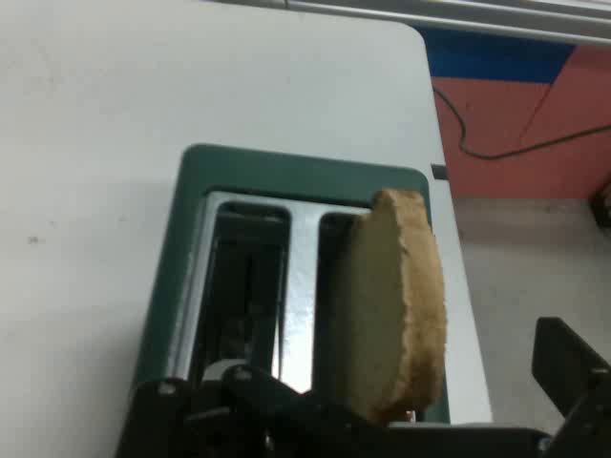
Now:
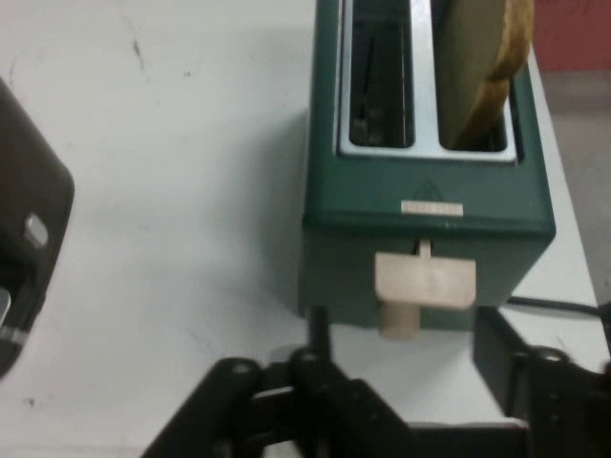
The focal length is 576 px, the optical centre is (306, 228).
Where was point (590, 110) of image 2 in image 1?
[519, 240]
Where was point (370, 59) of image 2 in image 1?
[249, 277]
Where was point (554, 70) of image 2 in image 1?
[484, 196]
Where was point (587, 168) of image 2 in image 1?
[515, 304]
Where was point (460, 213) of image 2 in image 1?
out of view
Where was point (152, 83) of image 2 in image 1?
out of view
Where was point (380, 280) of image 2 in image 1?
out of view
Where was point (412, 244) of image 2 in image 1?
out of view
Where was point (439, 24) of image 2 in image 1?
[334, 253]
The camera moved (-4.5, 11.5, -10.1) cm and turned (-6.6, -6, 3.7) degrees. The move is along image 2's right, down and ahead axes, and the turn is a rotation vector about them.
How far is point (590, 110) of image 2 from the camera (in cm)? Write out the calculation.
In image 1: (519, 240)
Lens distortion: small
Corrected for the turn = (519, 240) rotated by (6.6, 6, -3.7) degrees = (590, 156)
Disparity in y = 156 - 110 = 46 px
Pixels from centre = 156 - 228 = -72 px
Depth = (focal length · move down - pixels from centre · move ahead) / disparity = (576 · 11.5 - (-72) · (-10.1)) / 46 = (6624 - 727.2) / 46 = 5896.8 / 46 = 128.2 cm
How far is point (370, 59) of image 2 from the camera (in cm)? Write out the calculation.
In image 1: (249, 277)
Lens distortion: small
Corrected for the turn = (249, 277) rotated by (6.6, 6, -3.7) degrees = (311, 212)
Disparity in y = 212 - 59 = 153 px
Pixels from centre = 212 - 228 = -16 px
Depth = (focal length · move down - pixels from centre · move ahead) / disparity = (576 · 11.5 - (-16) · (-10.1)) / 153 = (6624 - 161.6) / 153 = 6462.4 / 153 = 42.2 cm
